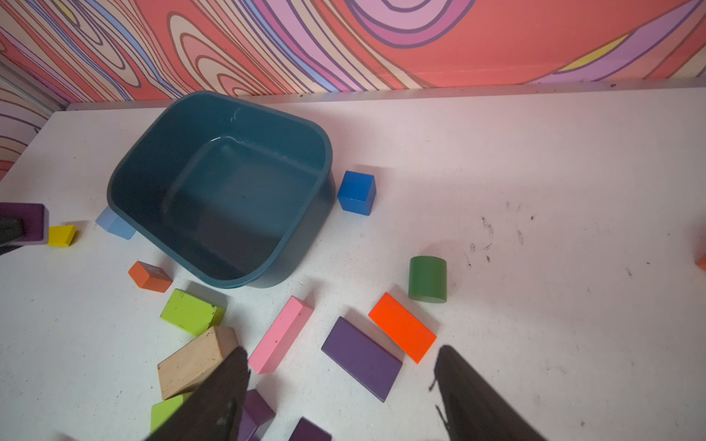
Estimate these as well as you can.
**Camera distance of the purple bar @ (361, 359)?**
Maybe 20.1 centimetres.

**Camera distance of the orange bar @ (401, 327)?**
Maybe 20.4 centimetres.

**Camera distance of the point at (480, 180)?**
Maybe 24.9 centimetres.

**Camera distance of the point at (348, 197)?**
Maybe 24.3 centimetres.

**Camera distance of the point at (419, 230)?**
Maybe 24.4 centimetres.

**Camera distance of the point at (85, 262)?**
Maybe 33.2 centimetres.

